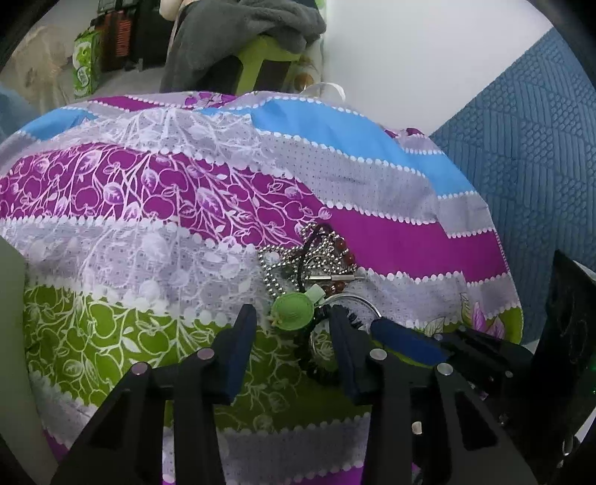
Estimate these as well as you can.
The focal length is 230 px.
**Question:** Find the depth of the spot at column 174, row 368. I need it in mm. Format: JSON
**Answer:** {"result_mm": 72}

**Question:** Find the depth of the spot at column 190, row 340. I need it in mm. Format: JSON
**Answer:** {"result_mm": 101}

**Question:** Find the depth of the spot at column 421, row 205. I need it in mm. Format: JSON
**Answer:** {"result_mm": 224}

